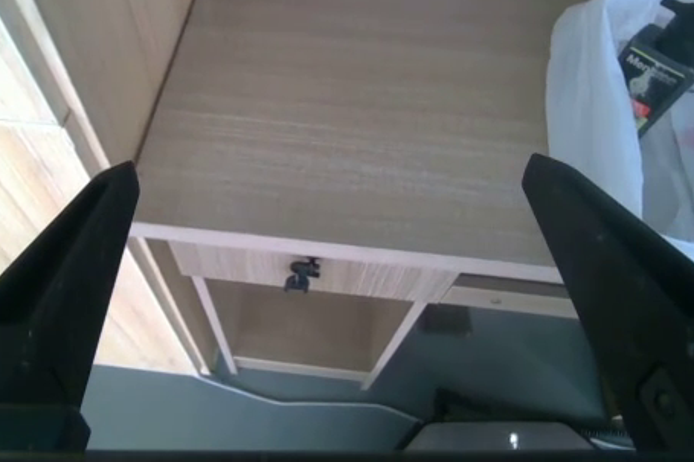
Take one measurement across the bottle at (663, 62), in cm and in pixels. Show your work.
Physical size ≈ 6.3 cm
Edges: (633, 36), (691, 86)
Apparent size = sqrt((691 - 633)^2 + (86 - 36)^2) = 77 px
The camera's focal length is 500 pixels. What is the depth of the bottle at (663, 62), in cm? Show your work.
Distance = focal length * physical size / apparent size = 500 * 6.3 / 77 = 40.9 cm
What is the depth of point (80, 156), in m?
0.375
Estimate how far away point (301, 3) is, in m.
0.597
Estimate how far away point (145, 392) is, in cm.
103.7
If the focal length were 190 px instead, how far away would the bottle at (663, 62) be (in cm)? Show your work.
Distance = focal length * physical size / apparent size = 190 * 6.3 / 77 = 15.5 cm
